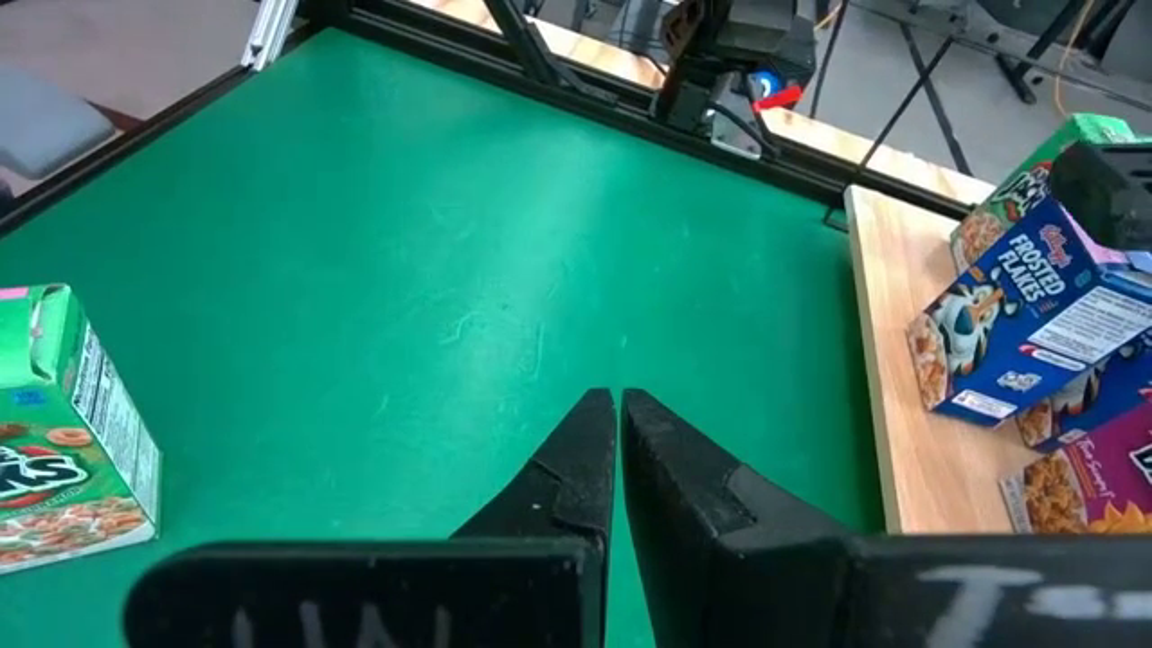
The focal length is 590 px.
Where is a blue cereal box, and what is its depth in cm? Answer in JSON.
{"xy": [1046, 305], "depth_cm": 29.0}
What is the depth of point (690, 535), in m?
0.064
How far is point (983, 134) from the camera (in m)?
2.922
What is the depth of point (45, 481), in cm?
20.1
